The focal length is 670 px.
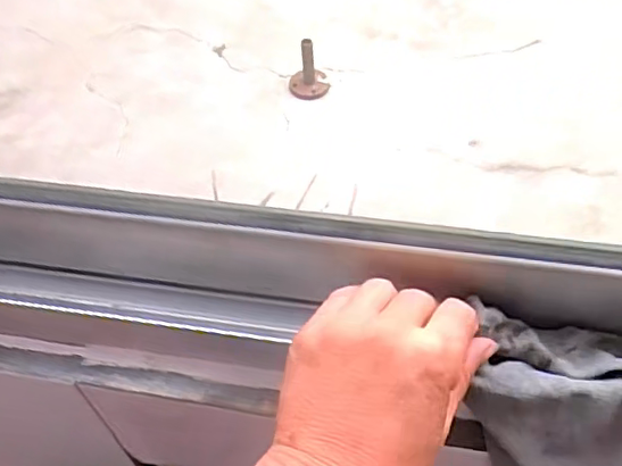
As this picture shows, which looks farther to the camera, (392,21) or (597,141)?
(392,21)

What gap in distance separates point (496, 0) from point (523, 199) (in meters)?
0.84

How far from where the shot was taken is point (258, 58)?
1.98 meters

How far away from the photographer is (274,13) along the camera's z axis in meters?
2.15

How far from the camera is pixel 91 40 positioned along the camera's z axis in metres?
2.09

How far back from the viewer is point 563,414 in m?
0.34

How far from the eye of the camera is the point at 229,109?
6.056 ft

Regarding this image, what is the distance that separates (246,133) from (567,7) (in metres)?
1.10

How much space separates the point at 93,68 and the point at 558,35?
4.542 feet

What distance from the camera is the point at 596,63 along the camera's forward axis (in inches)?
71.29

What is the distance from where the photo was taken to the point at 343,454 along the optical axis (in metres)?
0.28

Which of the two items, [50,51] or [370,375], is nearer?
[370,375]

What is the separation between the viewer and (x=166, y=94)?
6.308 ft

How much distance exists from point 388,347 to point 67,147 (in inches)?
67.69

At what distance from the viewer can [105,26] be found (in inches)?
84.20

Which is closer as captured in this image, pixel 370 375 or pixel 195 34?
pixel 370 375

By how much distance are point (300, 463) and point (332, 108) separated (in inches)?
62.78

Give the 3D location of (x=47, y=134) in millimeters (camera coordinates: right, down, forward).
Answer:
(-755, -281, 1910)

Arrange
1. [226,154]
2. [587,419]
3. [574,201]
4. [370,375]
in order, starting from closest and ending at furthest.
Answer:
1. [370,375]
2. [587,419]
3. [574,201]
4. [226,154]

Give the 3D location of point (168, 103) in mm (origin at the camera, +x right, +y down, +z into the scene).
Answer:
(-403, -366, 1889)

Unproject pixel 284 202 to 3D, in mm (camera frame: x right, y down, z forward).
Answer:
(-64, -73, 1620)

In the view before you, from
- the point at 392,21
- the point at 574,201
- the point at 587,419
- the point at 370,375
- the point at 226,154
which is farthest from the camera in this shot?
the point at 392,21

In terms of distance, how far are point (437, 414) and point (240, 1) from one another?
7.020 feet
